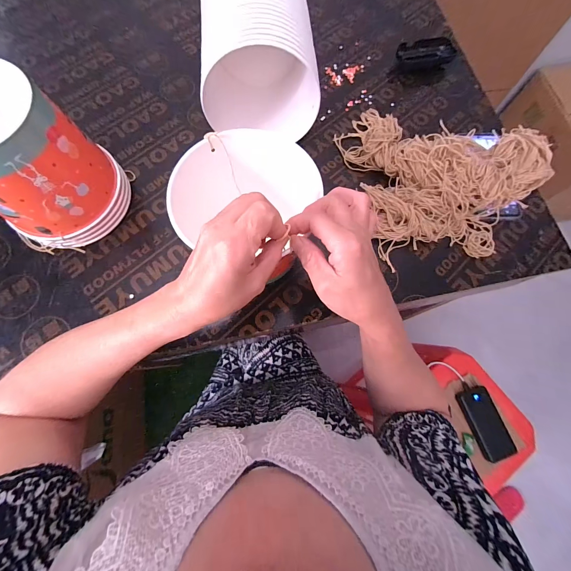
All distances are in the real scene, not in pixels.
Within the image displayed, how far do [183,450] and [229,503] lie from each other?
0.249 feet

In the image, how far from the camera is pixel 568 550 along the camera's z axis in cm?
104.7

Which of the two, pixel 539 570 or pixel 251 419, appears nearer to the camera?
pixel 251 419

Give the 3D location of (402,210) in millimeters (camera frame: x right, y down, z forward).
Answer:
(172, -110, 401)

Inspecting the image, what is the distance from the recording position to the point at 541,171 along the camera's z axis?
413 millimetres

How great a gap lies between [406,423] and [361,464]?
0.087 m

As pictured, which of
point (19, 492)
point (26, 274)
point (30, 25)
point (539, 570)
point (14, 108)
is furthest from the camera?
point (539, 570)

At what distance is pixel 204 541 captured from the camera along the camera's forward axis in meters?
0.187

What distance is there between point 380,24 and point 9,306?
2.806 feet

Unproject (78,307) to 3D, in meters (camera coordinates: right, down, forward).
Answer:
(-0.293, 0.032, 0.386)

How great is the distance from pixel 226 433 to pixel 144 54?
2.232 feet

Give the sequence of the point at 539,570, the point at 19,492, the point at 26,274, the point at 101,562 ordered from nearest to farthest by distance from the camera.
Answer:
the point at 101,562 → the point at 19,492 → the point at 26,274 → the point at 539,570

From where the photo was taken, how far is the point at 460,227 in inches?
16.59

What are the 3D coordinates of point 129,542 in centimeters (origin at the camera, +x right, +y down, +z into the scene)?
(-10.1, 16.7, 17.7)

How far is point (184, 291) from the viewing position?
0.754ft

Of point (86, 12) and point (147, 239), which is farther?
point (86, 12)

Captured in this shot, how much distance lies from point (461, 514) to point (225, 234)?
275 mm

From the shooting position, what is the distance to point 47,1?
57.5 centimetres

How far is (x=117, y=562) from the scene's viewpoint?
16.9 cm

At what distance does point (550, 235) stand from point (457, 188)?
18.6 centimetres

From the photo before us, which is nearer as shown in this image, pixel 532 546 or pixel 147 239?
pixel 147 239

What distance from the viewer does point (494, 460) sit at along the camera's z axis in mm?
637

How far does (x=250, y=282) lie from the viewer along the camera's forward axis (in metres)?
0.231
